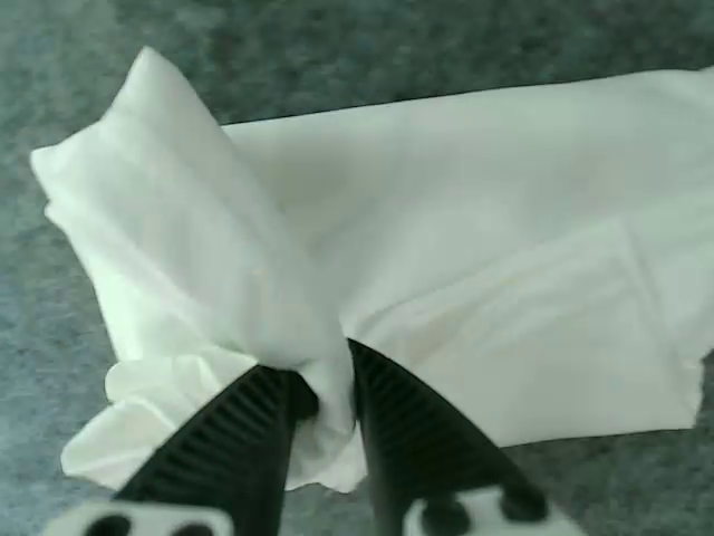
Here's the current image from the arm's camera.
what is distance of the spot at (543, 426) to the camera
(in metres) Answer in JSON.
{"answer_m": 0.217}
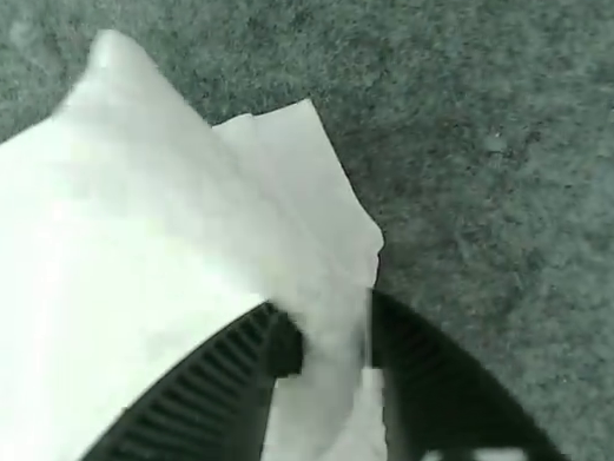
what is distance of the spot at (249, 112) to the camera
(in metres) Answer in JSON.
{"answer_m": 0.177}
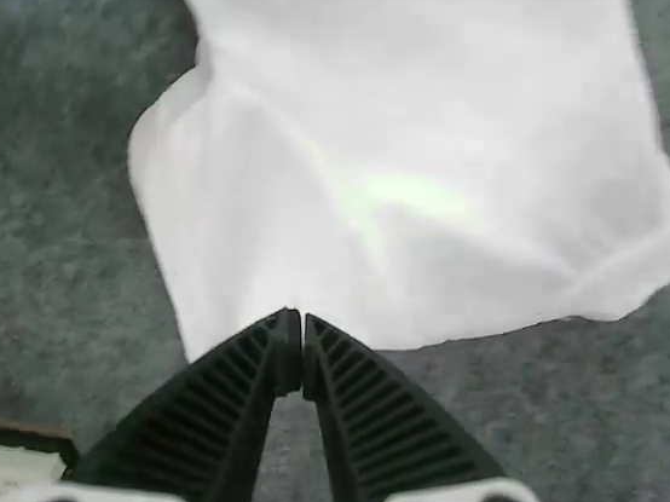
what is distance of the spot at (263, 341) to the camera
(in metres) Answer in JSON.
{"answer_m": 0.122}
